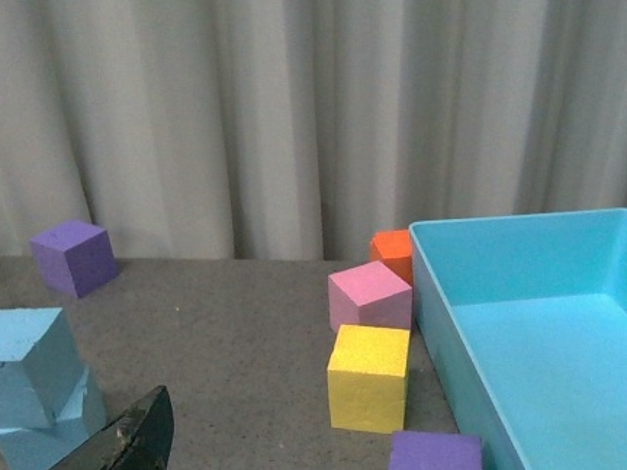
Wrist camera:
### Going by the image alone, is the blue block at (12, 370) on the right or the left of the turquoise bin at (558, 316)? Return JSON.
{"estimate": "left"}

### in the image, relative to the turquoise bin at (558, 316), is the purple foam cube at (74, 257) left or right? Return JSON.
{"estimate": "left"}

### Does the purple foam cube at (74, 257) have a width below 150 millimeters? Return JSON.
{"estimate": true}

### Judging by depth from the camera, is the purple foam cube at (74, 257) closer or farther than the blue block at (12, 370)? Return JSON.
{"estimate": "farther"}

